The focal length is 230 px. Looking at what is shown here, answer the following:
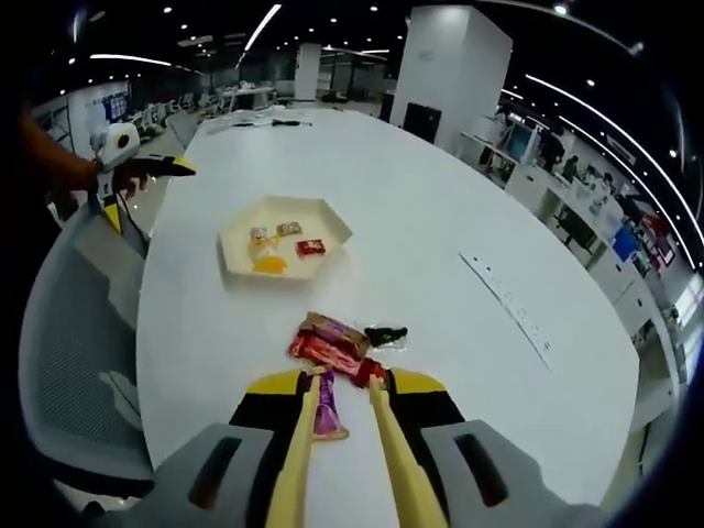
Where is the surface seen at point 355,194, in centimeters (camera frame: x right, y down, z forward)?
(1.9, -17.8, 52.6)

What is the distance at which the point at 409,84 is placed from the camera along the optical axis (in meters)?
2.233

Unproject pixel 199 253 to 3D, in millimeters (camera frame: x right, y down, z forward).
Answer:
(-252, -28, 337)

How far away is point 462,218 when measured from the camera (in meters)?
0.534

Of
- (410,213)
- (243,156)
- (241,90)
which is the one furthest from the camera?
(241,90)

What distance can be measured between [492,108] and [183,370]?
145.02 inches

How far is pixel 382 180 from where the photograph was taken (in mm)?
602

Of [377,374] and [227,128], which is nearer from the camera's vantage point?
[377,374]

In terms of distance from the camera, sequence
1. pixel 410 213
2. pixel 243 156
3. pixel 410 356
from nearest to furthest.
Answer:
pixel 410 356
pixel 410 213
pixel 243 156

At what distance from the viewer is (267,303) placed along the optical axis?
29.6 centimetres

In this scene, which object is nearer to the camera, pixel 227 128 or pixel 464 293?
pixel 464 293

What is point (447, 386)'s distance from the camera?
24.2cm

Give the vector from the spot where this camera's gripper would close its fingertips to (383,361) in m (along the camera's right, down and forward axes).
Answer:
(0.031, 0.055, 0.134)

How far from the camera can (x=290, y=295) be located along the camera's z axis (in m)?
0.310

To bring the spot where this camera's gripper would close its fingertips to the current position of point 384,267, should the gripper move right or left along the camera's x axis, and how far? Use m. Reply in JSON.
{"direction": "right", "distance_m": 0.047}

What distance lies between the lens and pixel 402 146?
0.909 metres

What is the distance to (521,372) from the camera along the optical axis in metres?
0.257

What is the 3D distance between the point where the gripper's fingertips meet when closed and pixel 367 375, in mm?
122

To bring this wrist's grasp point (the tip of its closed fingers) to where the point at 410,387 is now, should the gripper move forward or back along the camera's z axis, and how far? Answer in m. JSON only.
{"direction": "back", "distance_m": 0.041}

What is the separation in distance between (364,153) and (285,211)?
484mm

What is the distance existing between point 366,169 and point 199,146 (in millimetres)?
705

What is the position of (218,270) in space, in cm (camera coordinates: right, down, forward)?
(-20.0, 0.0, 32.0)

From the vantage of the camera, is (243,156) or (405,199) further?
(243,156)

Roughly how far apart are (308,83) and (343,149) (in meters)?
5.881

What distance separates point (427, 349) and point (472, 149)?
3.055m

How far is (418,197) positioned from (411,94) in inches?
109.16

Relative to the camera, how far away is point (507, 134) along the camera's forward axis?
1.656m
